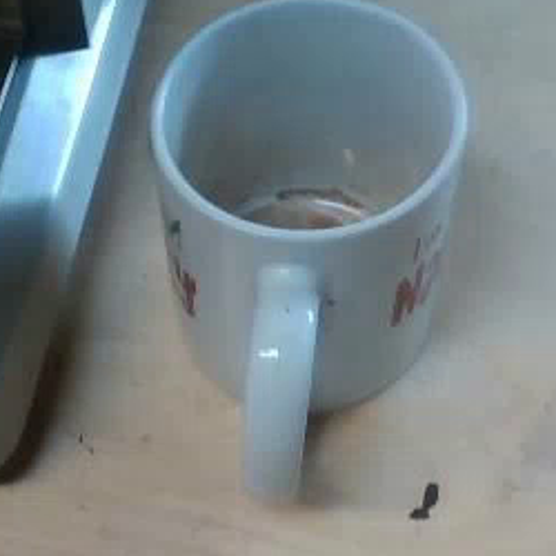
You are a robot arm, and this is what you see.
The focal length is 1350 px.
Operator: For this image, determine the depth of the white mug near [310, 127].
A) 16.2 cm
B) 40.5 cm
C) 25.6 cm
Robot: B) 40.5 cm
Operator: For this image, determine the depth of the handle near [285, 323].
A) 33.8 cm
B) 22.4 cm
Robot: A) 33.8 cm
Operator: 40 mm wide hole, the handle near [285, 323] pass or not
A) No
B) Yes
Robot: B) Yes
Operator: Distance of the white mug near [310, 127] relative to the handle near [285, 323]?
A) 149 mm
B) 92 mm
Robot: B) 92 mm
